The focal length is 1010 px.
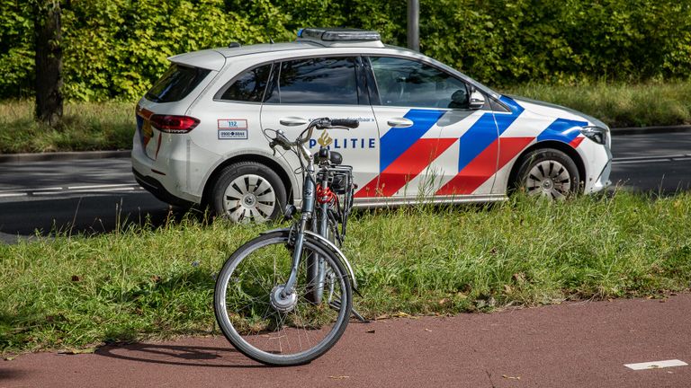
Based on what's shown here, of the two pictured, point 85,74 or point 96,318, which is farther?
point 85,74

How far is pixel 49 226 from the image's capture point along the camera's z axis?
9.25 metres

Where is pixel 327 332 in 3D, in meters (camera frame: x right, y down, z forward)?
(-0.10, 0.76, 5.49)

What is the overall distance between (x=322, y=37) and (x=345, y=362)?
461 cm

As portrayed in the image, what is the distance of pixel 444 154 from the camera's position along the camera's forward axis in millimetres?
8961

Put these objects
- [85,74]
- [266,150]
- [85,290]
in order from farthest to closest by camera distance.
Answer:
[85,74] → [266,150] → [85,290]

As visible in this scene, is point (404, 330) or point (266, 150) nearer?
point (404, 330)

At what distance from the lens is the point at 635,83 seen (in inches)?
815

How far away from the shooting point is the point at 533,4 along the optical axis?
20406mm

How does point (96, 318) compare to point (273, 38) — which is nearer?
point (96, 318)

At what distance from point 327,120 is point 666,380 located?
7.24 feet

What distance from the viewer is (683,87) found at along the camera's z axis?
19.0m

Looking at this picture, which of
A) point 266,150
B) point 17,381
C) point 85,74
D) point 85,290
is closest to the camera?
point 17,381

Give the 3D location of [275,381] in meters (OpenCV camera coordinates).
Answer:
(-0.35, 0.94, 5.04)

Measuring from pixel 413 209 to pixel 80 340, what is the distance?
11.0ft

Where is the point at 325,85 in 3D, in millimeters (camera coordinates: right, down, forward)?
(-179, -961, 8945)

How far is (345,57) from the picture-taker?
9.04 m

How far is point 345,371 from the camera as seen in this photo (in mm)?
5191

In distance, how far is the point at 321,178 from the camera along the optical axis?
5.47m

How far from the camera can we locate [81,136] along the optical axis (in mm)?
14922

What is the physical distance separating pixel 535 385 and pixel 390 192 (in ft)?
13.3

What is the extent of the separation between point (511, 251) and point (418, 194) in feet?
5.84

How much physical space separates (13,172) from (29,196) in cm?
218
